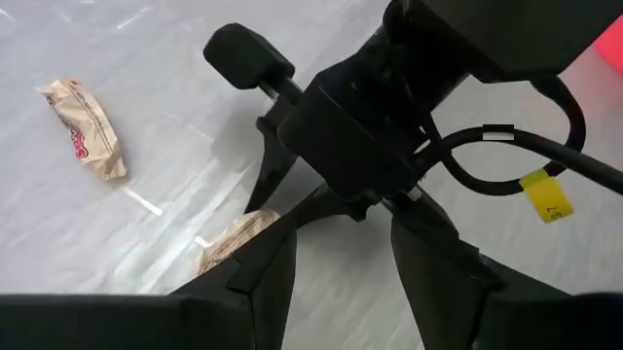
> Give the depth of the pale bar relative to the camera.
209 millimetres
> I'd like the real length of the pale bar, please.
76 millimetres
